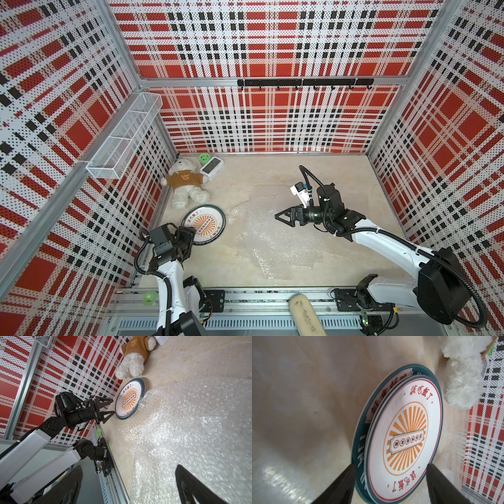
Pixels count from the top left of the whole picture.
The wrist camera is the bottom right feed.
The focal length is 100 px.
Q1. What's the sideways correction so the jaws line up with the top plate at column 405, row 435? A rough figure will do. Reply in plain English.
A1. I'd say 0.02 m right.

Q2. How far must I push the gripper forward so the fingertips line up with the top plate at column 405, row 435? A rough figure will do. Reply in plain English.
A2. Something like 0.07 m.

